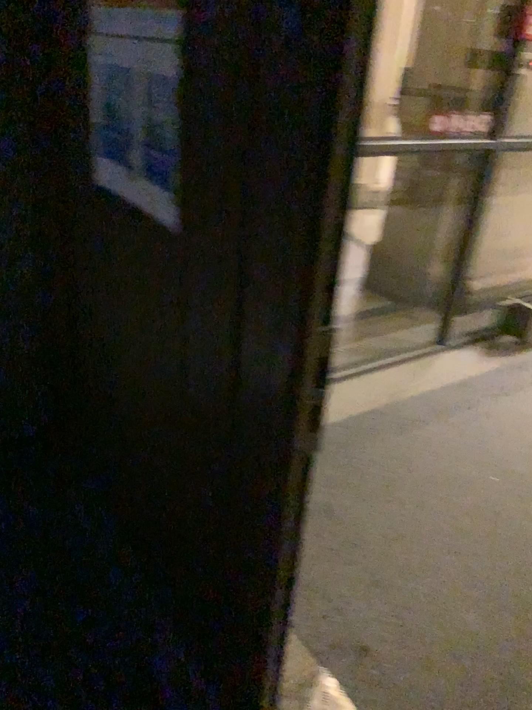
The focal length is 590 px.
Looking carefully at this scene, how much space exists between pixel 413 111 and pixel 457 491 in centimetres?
253

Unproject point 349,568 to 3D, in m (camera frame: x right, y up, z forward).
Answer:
(0.27, -0.72, 1.91)

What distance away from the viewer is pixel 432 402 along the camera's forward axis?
2.88 m

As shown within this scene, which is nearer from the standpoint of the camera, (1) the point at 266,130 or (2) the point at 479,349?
(1) the point at 266,130

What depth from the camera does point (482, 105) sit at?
3.43 m

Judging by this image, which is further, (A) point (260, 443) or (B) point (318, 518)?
(B) point (318, 518)

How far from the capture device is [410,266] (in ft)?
13.5

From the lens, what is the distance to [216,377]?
1.02 m

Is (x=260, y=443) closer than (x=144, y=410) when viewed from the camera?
Yes

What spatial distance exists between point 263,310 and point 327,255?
0.53 feet

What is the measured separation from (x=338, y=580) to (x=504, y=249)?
283 cm

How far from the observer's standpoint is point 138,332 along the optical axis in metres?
1.35

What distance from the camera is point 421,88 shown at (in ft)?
12.1

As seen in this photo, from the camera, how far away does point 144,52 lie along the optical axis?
1066mm

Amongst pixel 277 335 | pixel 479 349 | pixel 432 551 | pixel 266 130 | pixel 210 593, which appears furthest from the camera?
pixel 479 349

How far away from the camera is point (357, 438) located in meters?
2.55

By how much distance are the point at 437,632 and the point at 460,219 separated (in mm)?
2753

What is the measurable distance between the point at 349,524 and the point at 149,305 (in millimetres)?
1227

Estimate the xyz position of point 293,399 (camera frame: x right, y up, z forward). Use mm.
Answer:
(40, -72, 811)

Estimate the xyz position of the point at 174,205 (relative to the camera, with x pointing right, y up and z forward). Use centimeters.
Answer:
(-16, 25, 103)

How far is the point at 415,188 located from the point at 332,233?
3518 millimetres

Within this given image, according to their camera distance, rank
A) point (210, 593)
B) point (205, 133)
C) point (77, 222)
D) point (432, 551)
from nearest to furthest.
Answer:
point (205, 133), point (210, 593), point (77, 222), point (432, 551)

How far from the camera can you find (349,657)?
1628 mm
